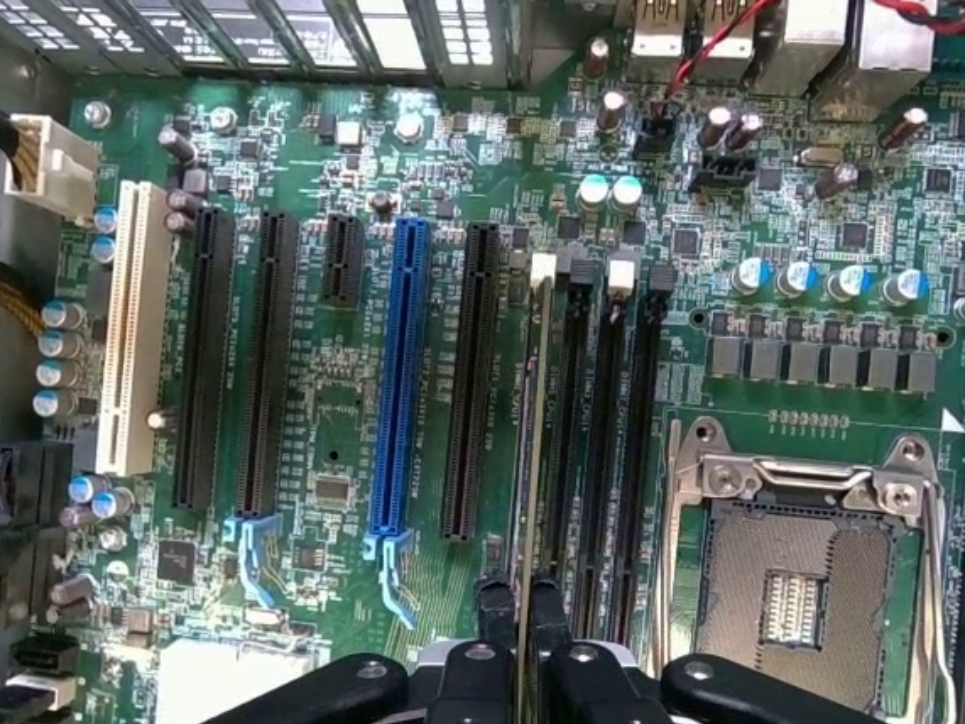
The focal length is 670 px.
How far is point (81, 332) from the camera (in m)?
0.207
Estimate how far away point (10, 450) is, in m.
0.186
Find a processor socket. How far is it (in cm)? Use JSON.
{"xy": [803, 577], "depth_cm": 18.4}
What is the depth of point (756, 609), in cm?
18.5
